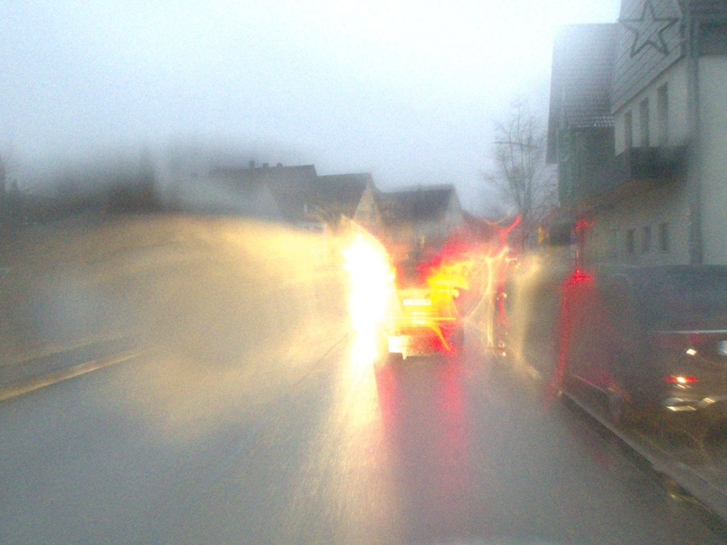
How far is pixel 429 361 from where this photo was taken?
1607 centimetres

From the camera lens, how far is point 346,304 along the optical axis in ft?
53.8

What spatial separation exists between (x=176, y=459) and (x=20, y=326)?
21.9 feet

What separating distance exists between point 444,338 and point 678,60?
8.32 metres

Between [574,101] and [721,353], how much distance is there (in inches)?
1191

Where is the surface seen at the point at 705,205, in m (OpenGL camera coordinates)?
(7.22, 1.36, -18.49)

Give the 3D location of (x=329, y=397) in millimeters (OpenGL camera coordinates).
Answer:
(-385, -1400, -10506)

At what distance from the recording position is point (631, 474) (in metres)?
6.71

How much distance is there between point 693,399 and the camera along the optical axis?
7329mm

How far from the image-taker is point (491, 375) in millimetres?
12547

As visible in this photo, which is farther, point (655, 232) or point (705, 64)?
point (655, 232)

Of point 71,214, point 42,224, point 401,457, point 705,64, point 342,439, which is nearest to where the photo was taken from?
point 401,457

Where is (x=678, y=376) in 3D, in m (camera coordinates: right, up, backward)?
(2.65, -0.84, -7.40)

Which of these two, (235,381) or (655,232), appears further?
(655,232)

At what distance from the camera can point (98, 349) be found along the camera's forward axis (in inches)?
590

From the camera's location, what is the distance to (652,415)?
772 centimetres

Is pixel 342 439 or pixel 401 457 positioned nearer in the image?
pixel 401 457

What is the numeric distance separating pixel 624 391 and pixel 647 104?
51.8 feet

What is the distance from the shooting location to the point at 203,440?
26.4 feet

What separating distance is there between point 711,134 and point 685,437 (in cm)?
1252

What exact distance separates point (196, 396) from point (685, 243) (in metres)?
12.4

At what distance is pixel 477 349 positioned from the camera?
1618 cm

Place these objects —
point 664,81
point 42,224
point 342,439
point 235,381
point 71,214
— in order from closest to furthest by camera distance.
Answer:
point 342,439 < point 235,381 < point 664,81 < point 42,224 < point 71,214
